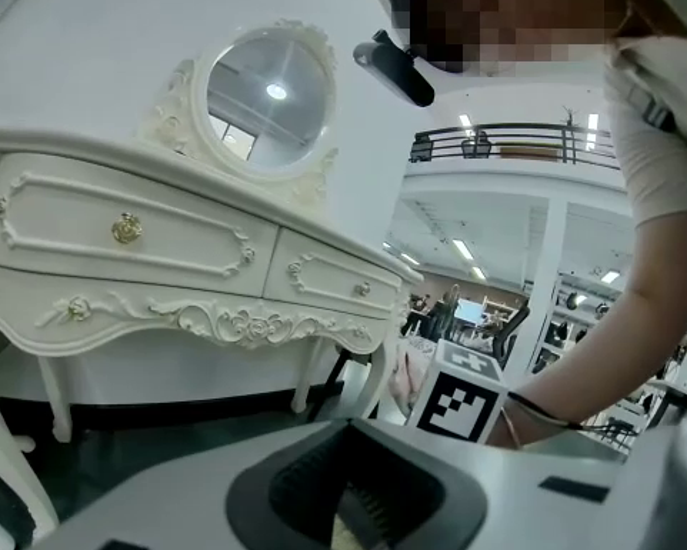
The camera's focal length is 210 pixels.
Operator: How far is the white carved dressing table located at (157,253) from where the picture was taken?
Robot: About 0.213 m.
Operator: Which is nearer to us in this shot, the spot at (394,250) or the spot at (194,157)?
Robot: The spot at (194,157).
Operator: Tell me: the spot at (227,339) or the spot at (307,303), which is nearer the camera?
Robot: The spot at (227,339).
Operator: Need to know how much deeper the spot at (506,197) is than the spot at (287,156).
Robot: About 1.608 m.
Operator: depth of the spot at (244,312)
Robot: About 0.313 m.
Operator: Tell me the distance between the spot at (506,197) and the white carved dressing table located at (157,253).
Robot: About 3.267 m.
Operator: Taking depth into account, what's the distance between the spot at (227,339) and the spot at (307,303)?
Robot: About 0.154 m.
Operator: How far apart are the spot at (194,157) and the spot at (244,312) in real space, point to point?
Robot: About 0.509 m.
